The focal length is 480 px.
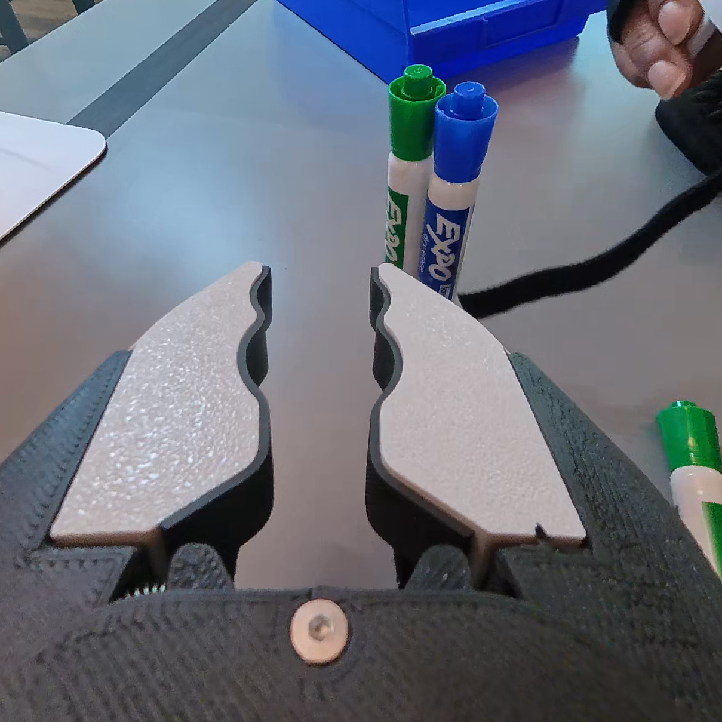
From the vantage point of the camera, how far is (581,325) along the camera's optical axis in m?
0.241

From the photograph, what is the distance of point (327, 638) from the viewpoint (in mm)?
57

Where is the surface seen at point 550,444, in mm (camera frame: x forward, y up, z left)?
(81, -12, -29)

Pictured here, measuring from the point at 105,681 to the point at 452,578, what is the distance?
3.8 cm

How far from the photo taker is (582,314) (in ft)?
0.803

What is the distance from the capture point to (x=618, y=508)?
7.3 centimetres

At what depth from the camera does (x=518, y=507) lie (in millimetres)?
72

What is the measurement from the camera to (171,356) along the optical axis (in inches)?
3.56

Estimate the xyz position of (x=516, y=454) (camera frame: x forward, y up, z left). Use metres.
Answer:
(0.079, -0.013, -0.023)

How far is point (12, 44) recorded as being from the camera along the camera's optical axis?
52.6 centimetres

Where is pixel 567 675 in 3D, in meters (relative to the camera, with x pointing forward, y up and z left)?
(0.053, -0.030, -0.020)

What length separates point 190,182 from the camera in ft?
0.998

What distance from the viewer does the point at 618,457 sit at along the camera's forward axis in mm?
80
